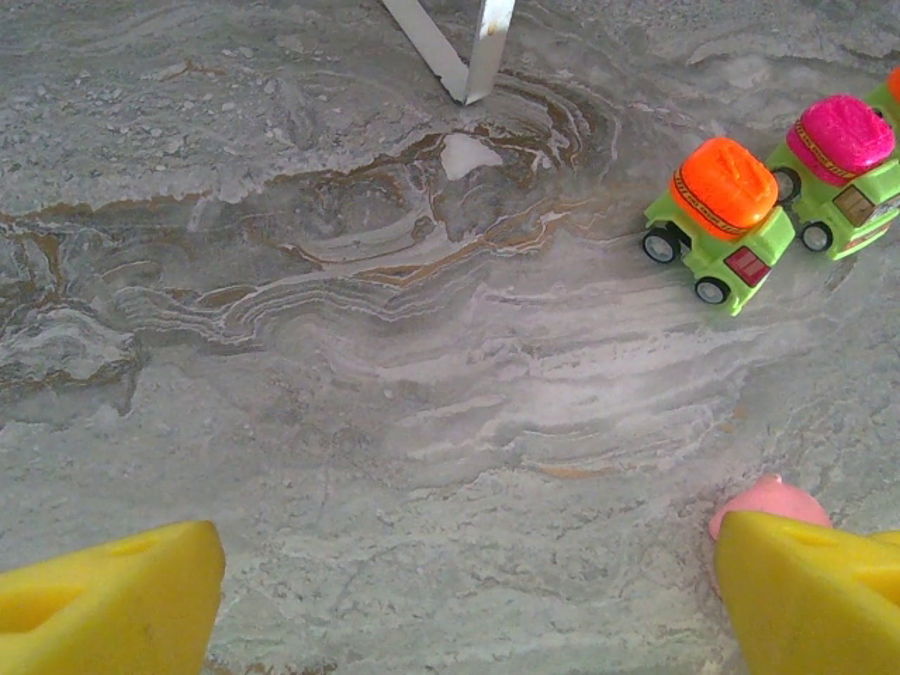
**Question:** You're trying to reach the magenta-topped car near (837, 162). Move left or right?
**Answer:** right

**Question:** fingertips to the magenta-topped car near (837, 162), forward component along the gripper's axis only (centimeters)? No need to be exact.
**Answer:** ~13 centimeters

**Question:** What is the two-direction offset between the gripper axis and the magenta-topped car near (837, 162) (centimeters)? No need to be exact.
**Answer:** 13 centimeters right; 5 centimeters up

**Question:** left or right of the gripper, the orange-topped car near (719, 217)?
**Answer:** right

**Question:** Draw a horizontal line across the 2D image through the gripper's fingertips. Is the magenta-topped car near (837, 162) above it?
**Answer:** yes

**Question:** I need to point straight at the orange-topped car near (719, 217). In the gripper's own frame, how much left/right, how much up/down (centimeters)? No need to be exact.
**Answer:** 8 centimeters right; 3 centimeters up

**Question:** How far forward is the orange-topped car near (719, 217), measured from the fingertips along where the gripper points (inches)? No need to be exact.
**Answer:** ~4 inches

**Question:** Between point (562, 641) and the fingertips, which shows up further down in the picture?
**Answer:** point (562, 641)

